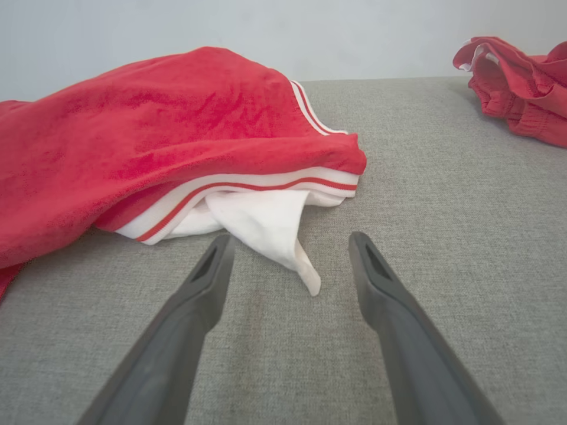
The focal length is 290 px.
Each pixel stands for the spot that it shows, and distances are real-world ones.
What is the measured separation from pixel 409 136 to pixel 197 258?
0.19 m

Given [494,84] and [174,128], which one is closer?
[174,128]

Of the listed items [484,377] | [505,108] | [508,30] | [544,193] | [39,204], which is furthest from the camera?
[508,30]

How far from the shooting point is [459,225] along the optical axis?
0.537 ft

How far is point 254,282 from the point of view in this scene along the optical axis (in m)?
0.15

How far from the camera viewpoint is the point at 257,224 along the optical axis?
15.2 cm

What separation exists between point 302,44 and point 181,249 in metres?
0.49

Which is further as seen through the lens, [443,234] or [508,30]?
[508,30]

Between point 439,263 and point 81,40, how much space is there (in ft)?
2.32

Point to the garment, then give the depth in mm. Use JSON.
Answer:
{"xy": [130, 136], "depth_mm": 166}

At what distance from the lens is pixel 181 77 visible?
0.21 metres

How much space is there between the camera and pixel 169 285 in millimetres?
154

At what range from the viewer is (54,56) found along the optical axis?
0.58 m

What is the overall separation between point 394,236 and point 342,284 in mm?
45

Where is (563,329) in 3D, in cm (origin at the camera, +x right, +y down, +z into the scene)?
(12.8, 5.3, 11.6)

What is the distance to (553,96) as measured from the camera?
0.637 feet

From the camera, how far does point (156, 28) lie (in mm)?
539

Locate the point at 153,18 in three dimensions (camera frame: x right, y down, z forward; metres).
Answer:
(-0.225, -0.338, 0.530)
